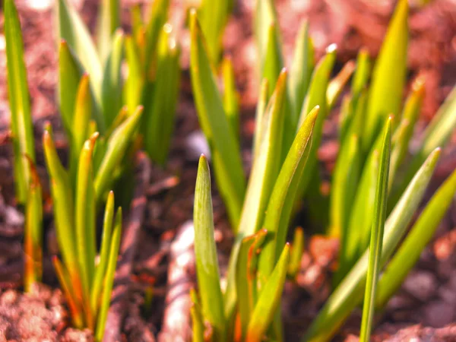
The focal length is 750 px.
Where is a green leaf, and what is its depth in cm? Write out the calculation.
Pixel: (216, 126)
Edges: (191, 12), (235, 228)
Size in the image = sqrt((235 - 191)^2 + (228 - 12)^2) = 220 px
Physical size ≈ 8.0 cm
Distance from the camera = focal length * physical size / size in the image = 750 * 8.0 / 220 = 27.3 cm
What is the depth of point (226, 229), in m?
0.32
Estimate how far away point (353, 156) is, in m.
0.27
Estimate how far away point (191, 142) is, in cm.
35.1
